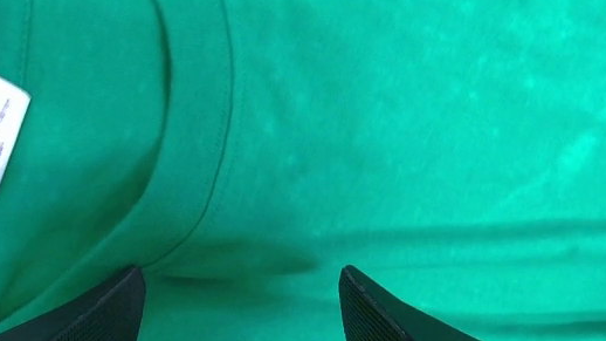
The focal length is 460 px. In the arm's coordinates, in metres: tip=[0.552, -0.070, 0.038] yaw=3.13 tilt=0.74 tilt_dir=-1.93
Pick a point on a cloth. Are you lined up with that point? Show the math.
Cloth: at (241, 274)
Spot straight below the gripper: (232, 267)
Gap right in the image ≈ 0.004 m
Gap up in the image ≈ -0.004 m
Image right, in the arm's axes = (cos(yaw), sin(yaw)) = (cos(3.13), sin(3.13)) = (-1.000, 0.012)
Image up, in the arm's axes = (-sin(yaw), cos(yaw)) = (-0.012, -1.000)
Move = gap right · image right + gap up · image up = 0.004 · (-1.000, 0.012) + (-0.004) · (-0.012, -1.000) = (-0.004, 0.004) m
Goal = tip + move = (0.552, -0.070) + (-0.004, 0.004) = (0.548, -0.066) m
Length of the move = √((-0.004)² + 0.004²) = 0.006 m
Lined up (within 0.02 m)? 0.006 < 0.02, so yes
